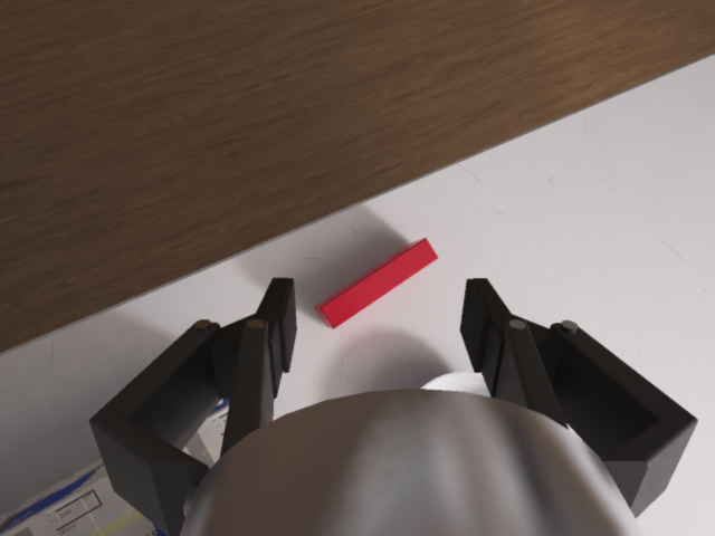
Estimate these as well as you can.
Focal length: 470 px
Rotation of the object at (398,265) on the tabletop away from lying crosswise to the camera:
33 deg
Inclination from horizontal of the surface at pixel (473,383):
58 deg
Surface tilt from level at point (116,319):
0 deg
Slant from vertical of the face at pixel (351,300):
90 deg
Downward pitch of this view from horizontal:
77 deg
